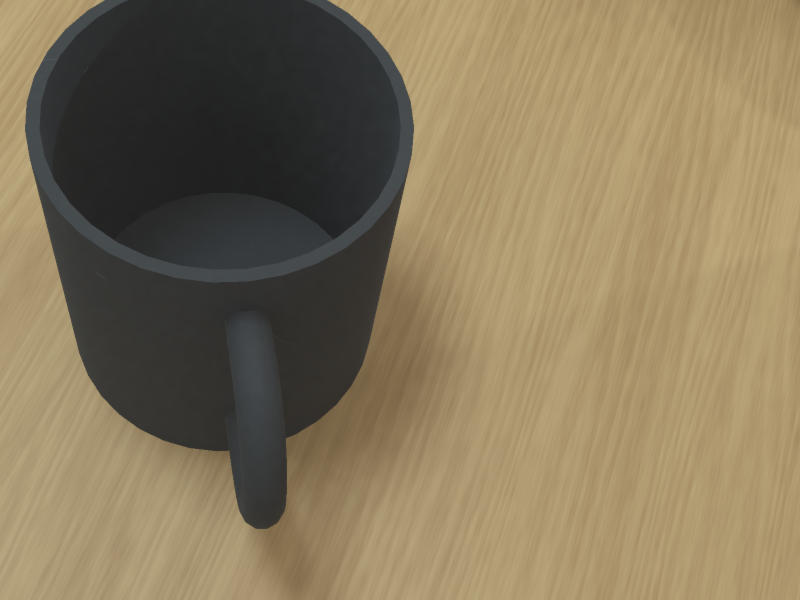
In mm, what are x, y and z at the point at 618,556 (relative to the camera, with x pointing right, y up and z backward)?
(59, -69, -321)

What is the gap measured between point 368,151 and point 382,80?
0.029 m

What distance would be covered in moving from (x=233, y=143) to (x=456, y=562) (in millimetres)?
131

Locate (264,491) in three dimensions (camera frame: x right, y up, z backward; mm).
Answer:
(-29, -41, -251)

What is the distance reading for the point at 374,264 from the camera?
0.273m

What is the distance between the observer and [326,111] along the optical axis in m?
0.308

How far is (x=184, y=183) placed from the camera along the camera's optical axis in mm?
347

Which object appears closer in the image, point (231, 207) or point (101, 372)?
point (101, 372)

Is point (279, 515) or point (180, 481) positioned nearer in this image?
point (279, 515)

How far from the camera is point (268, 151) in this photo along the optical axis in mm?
336

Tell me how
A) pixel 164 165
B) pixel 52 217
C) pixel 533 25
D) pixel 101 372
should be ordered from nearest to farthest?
pixel 52 217
pixel 101 372
pixel 164 165
pixel 533 25

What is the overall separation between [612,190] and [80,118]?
0.173m

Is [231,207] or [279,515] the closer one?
[279,515]

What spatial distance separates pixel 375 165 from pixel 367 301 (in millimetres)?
36

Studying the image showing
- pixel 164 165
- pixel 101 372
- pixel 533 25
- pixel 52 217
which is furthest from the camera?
pixel 533 25

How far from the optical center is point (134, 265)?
24.0 cm

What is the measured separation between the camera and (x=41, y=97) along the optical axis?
0.256m

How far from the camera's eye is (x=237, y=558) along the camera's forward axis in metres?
0.307

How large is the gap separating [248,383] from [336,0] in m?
0.199

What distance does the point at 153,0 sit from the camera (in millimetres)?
277

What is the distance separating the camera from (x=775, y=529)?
0.330m

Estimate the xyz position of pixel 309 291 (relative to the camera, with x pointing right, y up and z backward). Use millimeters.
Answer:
(-19, 2, -254)

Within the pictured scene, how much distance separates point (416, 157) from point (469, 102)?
30mm
